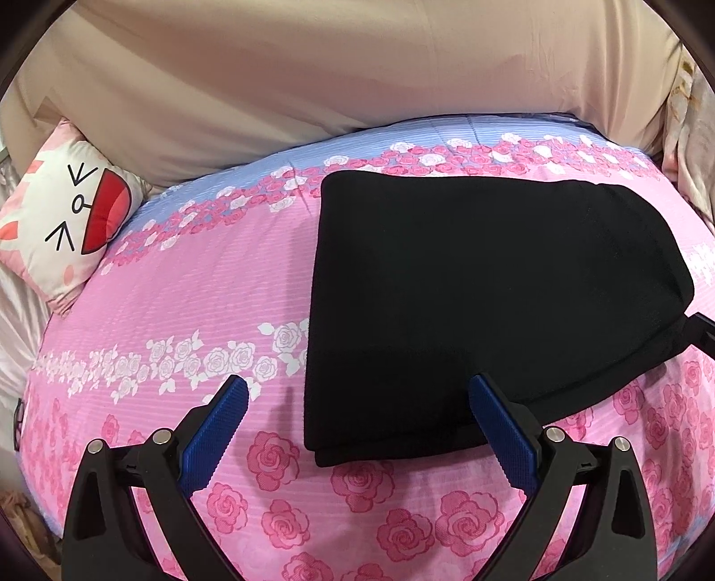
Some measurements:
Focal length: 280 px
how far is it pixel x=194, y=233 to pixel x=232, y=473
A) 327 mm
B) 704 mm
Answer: A
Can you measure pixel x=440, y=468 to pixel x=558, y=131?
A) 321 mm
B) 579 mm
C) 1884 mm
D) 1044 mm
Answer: B
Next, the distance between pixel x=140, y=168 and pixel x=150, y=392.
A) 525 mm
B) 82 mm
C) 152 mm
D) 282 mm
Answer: A
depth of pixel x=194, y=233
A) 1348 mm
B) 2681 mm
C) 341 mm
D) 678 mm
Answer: C
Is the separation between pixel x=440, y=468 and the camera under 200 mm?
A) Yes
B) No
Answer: A
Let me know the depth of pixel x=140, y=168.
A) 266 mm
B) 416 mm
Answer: B
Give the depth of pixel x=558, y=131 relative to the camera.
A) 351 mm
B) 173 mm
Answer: A
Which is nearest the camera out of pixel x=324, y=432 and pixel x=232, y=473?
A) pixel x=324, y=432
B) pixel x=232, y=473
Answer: A
